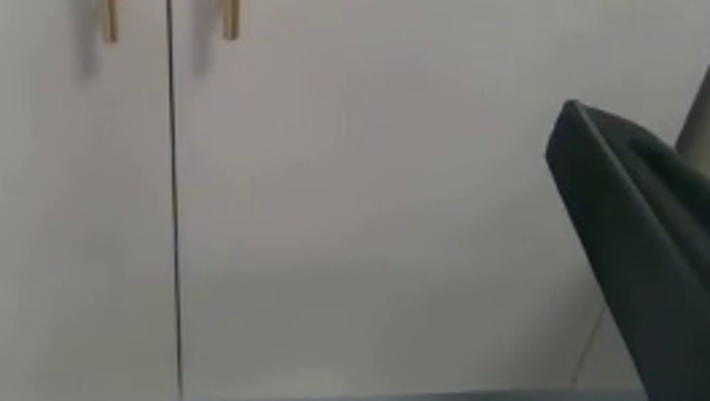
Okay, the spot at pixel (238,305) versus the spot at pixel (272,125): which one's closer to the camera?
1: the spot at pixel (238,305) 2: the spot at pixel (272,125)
2

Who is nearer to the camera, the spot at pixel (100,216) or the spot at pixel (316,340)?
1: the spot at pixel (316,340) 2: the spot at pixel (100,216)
2

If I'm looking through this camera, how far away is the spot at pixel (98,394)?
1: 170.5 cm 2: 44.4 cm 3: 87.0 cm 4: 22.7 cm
3

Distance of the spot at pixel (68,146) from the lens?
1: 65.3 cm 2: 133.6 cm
1

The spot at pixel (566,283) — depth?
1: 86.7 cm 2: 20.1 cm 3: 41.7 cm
1

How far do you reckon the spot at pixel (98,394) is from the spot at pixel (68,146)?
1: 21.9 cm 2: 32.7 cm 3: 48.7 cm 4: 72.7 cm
2

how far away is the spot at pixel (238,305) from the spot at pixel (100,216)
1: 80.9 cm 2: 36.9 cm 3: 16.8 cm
3

